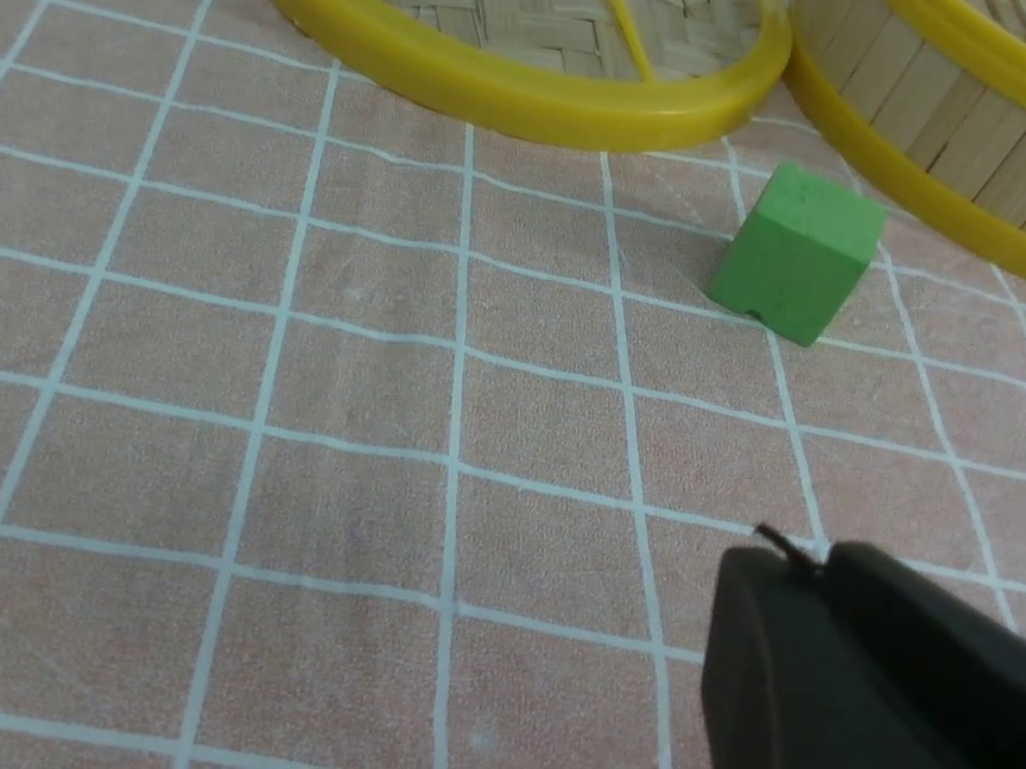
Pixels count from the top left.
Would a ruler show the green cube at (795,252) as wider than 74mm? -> Nope.
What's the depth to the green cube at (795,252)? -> Close to 0.310m.
